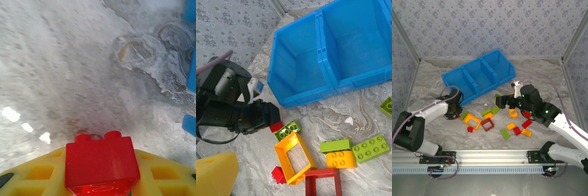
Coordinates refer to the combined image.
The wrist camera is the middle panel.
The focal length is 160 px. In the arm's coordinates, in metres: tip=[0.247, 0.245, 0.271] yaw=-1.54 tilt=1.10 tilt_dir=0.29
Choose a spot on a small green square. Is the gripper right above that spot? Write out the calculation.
Small green square: at (390, 106)
Where the gripper would land: (380, 189)
Error right in the image ≈ 0.056 m
Error up in the image ≈ 0.144 m
Image right, in the arm's axes = (cos(yaw), sin(yaw)) = (cos(-1.54), sin(-1.54)) = (0.031, -1.000)
Image up, in the arm's axes = (-sin(yaw), cos(yaw)) = (1.000, 0.031)
Move = error right × image right + error up × image up = 0.056 × (0.031, -1.000) + 0.144 × (1.000, 0.031) = (0.146, -0.052) m
New position = tip + move = (0.247, 0.245) + (0.146, -0.052) = (0.393, 0.193) m
Length of the move = √(0.146² + (-0.052)²) = 0.155 m
Lined up (within 0.02 m)? 0.155 ≥ 0.02, so no
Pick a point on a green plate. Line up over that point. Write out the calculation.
Green plate: at (370, 148)
Where the gripper would land: (380, 189)
Error right in the image ≈ 0.000 m
Error up in the image ≈ 0.067 m
Image right, in the arm's axes = (cos(yaw), sin(yaw)) = (cos(-1.54), sin(-1.54)) = (0.031, -1.000)
Image up, in the arm's axes = (-sin(yaw), cos(yaw)) = (1.000, 0.031)
Move = error right × image right + error up × image up = 0.000 × (0.031, -1.000) + 0.067 × (1.000, 0.031) = (0.067, 0.002) m
New position = tip + move = (0.247, 0.245) + (0.067, 0.002) = (0.314, 0.247) m
Length of the move = √(0.067² + 0.002²) = 0.067 m
Lined up to begin with (within 0.02 m)? 0.067 ≥ 0.02, so no
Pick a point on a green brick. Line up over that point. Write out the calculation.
Green brick: at (287, 130)
Where the gripper would land: (380, 189)
Error right in the image ≈ -0.191 m
Error up in the image ≈ 0.139 m
Image right, in the arm's axes = (cos(yaw), sin(yaw)) = (cos(-1.54), sin(-1.54)) = (0.031, -1.000)
Image up, in the arm's axes = (-sin(yaw), cos(yaw)) = (1.000, 0.031)
Move = error right × image right + error up × image up = -0.191 × (0.031, -1.000) + 0.139 × (1.000, 0.031) = (0.133, 0.195) m
New position = tip + move = (0.247, 0.245) + (0.133, 0.195) = (0.380, 0.440) m
Length of the move = √(0.133² + 0.195²) = 0.236 m
Lined up to begin with (within 0.02 m)? 0.236 ≥ 0.02, so no
